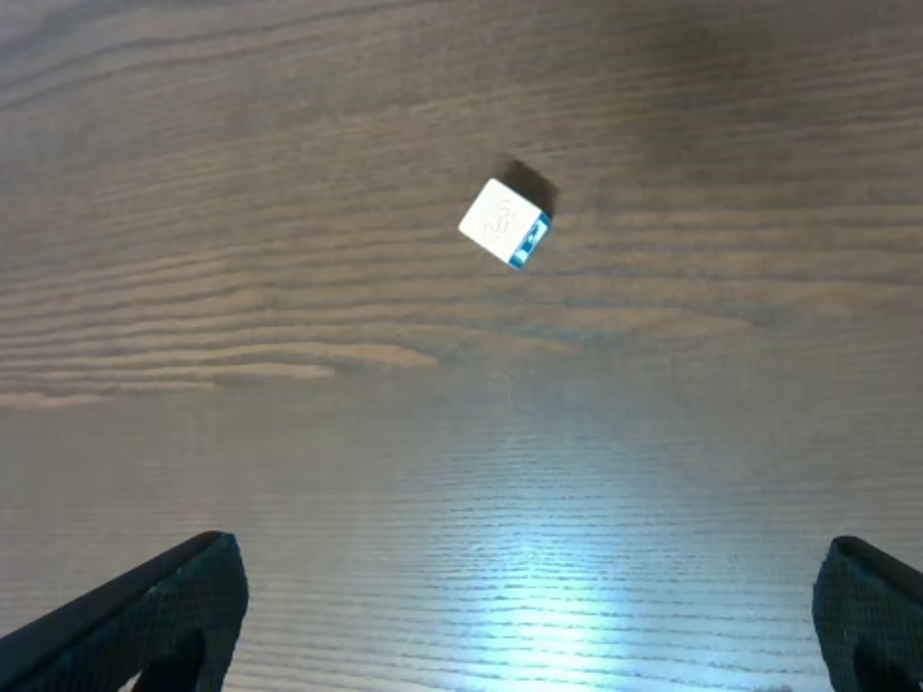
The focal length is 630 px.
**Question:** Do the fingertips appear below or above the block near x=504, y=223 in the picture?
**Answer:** below

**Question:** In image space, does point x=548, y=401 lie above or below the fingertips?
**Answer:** above

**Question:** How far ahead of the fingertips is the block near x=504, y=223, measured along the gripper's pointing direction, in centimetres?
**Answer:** 22 cm

